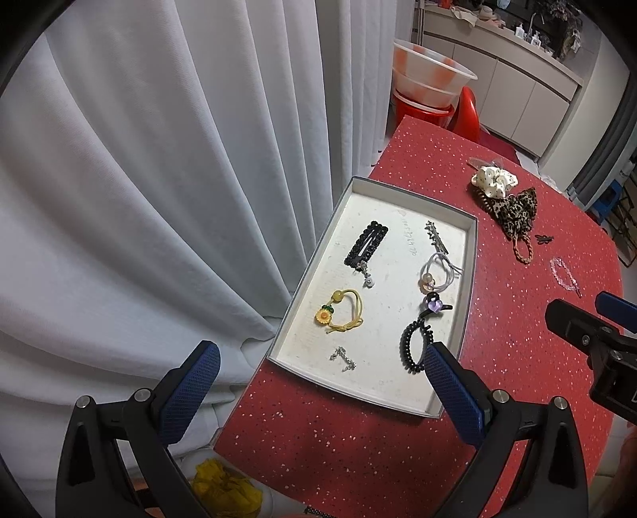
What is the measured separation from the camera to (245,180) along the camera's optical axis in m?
0.388

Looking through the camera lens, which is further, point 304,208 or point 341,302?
point 304,208

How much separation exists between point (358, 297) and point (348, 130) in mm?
570

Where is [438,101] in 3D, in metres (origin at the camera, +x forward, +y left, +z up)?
(0.873, -0.565, 0.819)

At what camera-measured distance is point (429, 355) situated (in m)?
0.104

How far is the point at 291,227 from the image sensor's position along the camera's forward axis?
1.823 ft

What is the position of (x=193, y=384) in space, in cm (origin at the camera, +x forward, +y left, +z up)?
(8.2, 5.1, -4.5)

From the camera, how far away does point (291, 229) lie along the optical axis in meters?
0.562

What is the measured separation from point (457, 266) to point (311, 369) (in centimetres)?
25.2

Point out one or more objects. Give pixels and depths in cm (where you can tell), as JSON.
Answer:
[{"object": "black clip", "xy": [366, 245], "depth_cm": 34.0}, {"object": "shallow grey tray", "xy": [471, 255], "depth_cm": 30.8}, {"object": "yellow flower tie", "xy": [339, 313]}]

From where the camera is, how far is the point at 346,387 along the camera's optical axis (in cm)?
27.2

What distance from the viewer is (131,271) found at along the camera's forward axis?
0.302 metres

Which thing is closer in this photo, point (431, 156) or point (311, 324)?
point (311, 324)

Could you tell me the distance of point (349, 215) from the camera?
0.373 metres

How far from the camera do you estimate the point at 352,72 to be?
1.633ft

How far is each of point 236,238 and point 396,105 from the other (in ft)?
3.758

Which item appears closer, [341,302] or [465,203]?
[341,302]

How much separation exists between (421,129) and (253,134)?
397 mm
